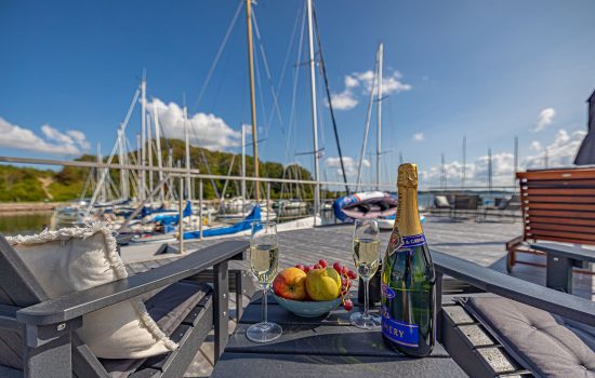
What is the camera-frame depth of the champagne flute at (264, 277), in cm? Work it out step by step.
Edges: (264, 224), (263, 343)
True size across the view ≈ 37.3 cm
Size in pixels = sqrt((264 - 263)^2 + (343 - 224)^2) = 119 px
Focal length ≈ 250 px
Depth = focal length * true size / size in pixels = 250 * 37.3 / 119 = 78.4 cm
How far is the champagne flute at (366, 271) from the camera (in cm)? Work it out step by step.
Edges: (365, 219), (364, 329)
True size across the view ≈ 35.7 cm
Size in pixels = sqrt((365 - 364)^2 + (329 - 219)^2) = 110 px
Depth = focal length * true size / size in pixels = 250 * 35.7 / 110 = 81.1 cm
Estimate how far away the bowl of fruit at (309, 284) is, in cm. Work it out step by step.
Edges: (273, 294), (356, 276)
True size across the view ≈ 27.0 cm
Size in pixels = sqrt((356 - 273)^2 + (294 - 276)^2) = 85 px
Depth = focal length * true size / size in pixels = 250 * 27.0 / 85 = 79.4 cm
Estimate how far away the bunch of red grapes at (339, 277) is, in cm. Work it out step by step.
Edges: (298, 264), (350, 310)
True size across the view ≈ 24.5 cm
Size in pixels = sqrt((350 - 298)^2 + (310 - 264)^2) = 69 px
Depth = focal length * true size / size in pixels = 250 * 24.5 / 69 = 88.8 cm
